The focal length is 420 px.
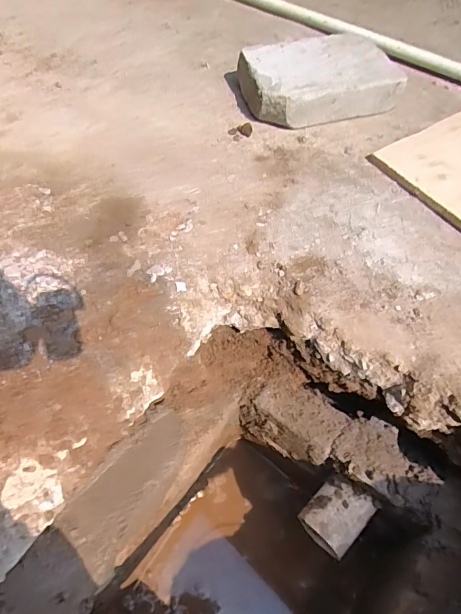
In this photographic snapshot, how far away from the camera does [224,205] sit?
0.746m

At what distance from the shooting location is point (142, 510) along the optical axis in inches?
23.69

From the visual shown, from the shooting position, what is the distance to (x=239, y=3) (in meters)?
1.167

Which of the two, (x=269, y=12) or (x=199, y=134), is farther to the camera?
(x=269, y=12)

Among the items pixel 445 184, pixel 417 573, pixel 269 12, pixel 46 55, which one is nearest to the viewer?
pixel 417 573

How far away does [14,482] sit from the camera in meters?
0.505

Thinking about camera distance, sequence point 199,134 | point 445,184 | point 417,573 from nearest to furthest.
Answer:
point 417,573 < point 445,184 < point 199,134

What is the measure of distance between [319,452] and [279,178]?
1.630 feet

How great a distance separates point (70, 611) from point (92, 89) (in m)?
0.968

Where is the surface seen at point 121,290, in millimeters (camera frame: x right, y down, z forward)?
(-165, -24, 632)

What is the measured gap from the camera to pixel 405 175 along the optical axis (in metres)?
0.782

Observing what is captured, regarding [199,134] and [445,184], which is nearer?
[445,184]

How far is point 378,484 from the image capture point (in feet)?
2.116

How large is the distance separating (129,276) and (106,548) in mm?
385

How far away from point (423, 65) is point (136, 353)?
100.9 cm

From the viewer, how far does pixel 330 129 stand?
876mm

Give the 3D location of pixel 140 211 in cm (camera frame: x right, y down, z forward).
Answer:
(-15.6, -16.7, 73.0)

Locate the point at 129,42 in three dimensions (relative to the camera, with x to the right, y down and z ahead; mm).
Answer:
(-253, -665, 1053)

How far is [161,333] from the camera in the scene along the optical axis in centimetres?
61.7

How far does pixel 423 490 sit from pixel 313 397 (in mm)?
212

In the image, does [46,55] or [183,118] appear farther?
[46,55]

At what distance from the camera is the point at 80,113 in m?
0.882

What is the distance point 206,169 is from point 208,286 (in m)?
0.273
